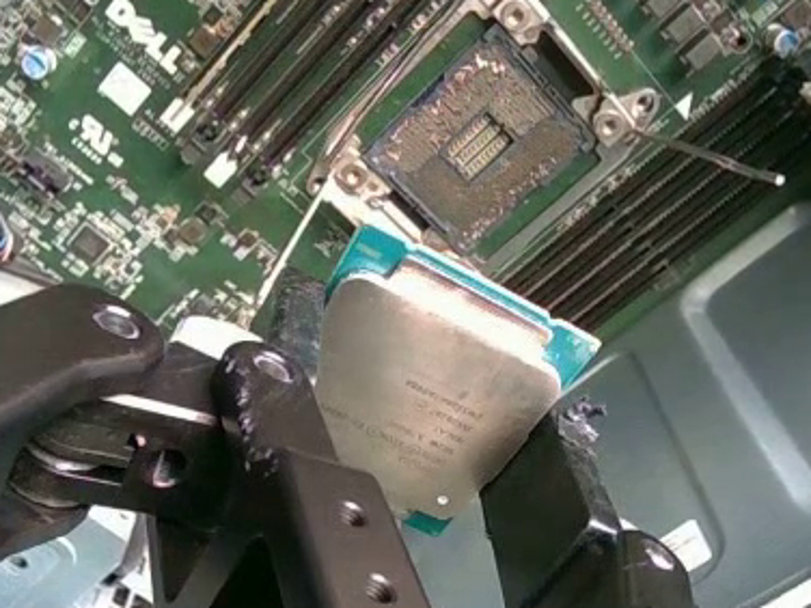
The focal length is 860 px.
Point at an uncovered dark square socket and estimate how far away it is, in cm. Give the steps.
Location: (492, 134)
Opposite edges: (414, 204), (546, 83)
Size in pixels = sqrt((546 - 414)**2 + (204 - 83)**2) = 179 px
True size ~ 5.7 cm
Distance from the camera = focal length * true size / size in pixels = 860 * 5.7 / 179 = 27.4 cm
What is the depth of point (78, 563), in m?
0.283
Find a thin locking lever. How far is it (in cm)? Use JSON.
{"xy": [725, 160], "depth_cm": 28.4}
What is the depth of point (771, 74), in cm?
26.8
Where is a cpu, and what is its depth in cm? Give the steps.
Location: (434, 404)
Opposite edges: (322, 329), (523, 442)
Size in pixels = sqrt((523 - 322)**2 + (442 - 329)**2) = 231 px
True size ~ 4.0 cm
Distance from the camera = focal length * true size / size in pixels = 860 * 4.0 / 231 = 14.9 cm
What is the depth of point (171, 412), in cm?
10.6
